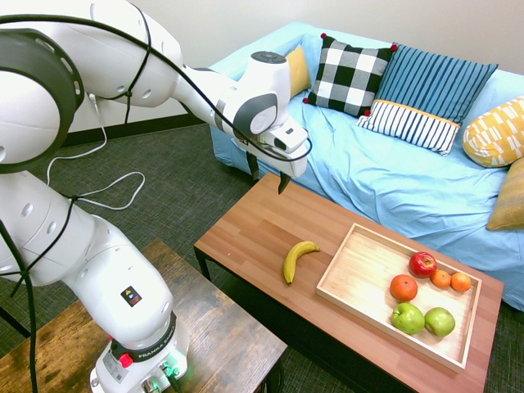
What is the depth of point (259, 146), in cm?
79.4
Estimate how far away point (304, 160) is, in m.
0.748
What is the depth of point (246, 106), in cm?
58.9
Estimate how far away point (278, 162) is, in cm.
77.9
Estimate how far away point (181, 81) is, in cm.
41.9
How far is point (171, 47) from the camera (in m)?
0.392
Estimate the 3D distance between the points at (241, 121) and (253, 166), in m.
0.286
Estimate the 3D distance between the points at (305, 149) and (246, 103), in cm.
20.4
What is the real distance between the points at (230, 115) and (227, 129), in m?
0.038
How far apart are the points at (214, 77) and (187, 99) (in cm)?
7.3
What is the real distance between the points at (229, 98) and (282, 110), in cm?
12.8
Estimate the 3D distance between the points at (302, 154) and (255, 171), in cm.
18.6
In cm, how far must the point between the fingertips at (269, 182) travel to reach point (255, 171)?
4.9
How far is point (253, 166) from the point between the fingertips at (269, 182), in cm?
6.3
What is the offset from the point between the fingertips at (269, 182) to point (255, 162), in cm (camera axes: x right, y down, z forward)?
-3.9, -5.2, -3.0
